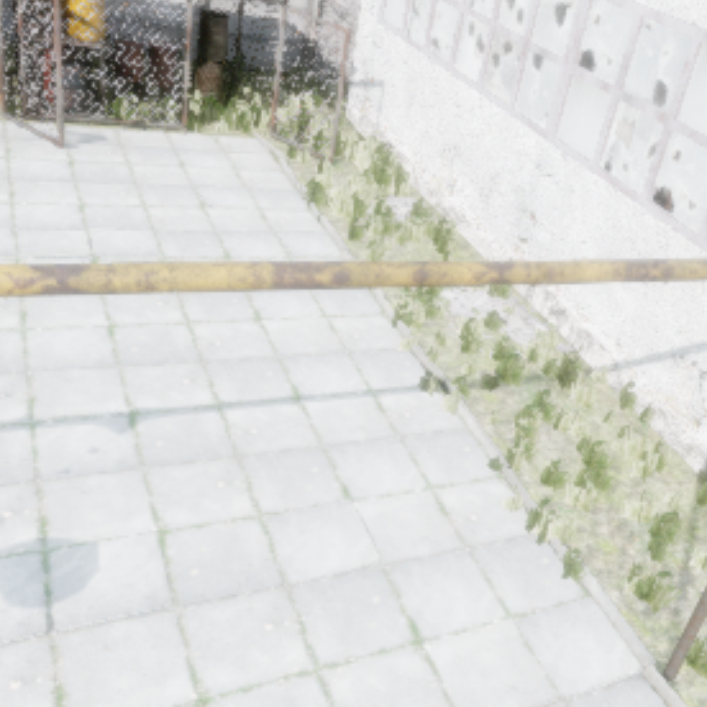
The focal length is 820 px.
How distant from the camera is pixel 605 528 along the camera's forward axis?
30.8ft

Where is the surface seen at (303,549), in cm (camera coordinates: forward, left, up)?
(857, 44, -200)

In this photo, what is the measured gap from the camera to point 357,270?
3.87 m

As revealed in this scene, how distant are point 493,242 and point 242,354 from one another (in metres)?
5.94

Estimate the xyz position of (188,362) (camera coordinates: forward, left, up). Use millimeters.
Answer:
(11233, 2044, -120)

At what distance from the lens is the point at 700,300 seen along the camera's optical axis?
10.3 meters

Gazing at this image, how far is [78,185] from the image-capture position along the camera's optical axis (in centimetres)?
1551

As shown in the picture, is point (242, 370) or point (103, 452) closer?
point (103, 452)

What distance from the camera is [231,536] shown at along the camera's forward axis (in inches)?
341

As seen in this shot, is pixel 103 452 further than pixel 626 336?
No

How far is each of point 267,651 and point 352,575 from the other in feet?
3.97

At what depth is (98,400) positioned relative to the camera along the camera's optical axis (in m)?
10.3

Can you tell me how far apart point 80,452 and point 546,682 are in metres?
5.48

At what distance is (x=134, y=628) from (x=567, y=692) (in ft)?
12.8

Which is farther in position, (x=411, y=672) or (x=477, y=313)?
(x=477, y=313)

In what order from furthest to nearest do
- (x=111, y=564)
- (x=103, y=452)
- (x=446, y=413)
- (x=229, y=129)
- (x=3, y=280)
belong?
(x=229, y=129) → (x=446, y=413) → (x=103, y=452) → (x=111, y=564) → (x=3, y=280)

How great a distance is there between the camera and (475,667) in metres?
7.52

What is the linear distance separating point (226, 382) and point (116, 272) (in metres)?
7.49

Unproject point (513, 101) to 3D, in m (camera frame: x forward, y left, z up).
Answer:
(14.37, -2.93, 4.51)

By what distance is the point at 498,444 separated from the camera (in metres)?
10.5

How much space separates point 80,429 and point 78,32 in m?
10.5

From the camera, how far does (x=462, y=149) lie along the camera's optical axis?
1616 centimetres

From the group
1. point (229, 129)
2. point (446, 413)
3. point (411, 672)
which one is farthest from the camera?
point (229, 129)
